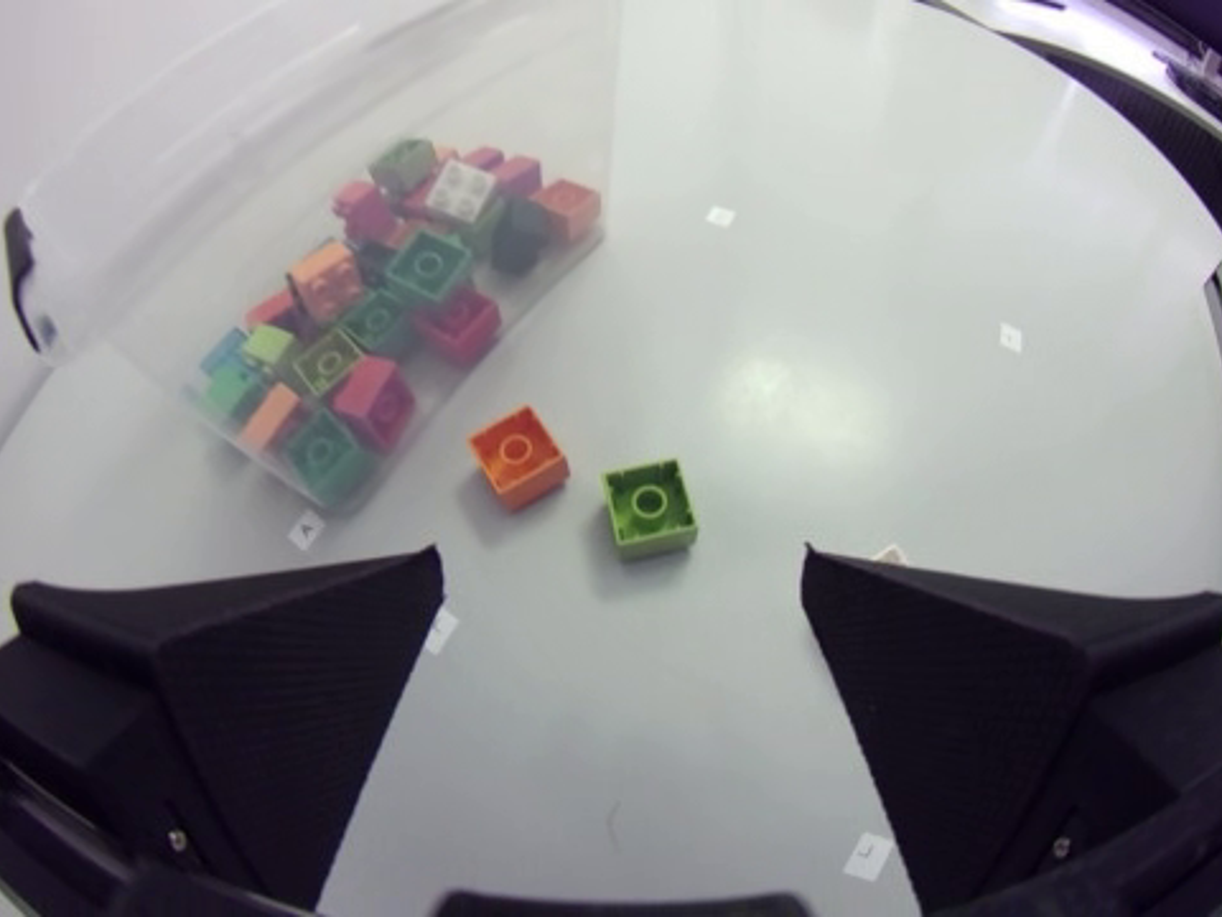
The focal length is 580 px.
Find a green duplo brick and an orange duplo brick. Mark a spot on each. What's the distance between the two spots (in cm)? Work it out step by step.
Green duplo brick: at (329, 459), depth ≈ 21.5 cm
Orange duplo brick: at (518, 454), depth ≈ 24.4 cm
Difference in the image plane ≈ 7.5 cm
Depth difference = 24.4 − 21.5 = 2.9 cm
Distance = √(difference in the image plane² + depth difference²) = √(7.5² + 2.9²) = 8.0 cm
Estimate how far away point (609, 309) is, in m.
0.304
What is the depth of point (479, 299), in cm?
25.8
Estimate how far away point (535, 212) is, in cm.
26.0
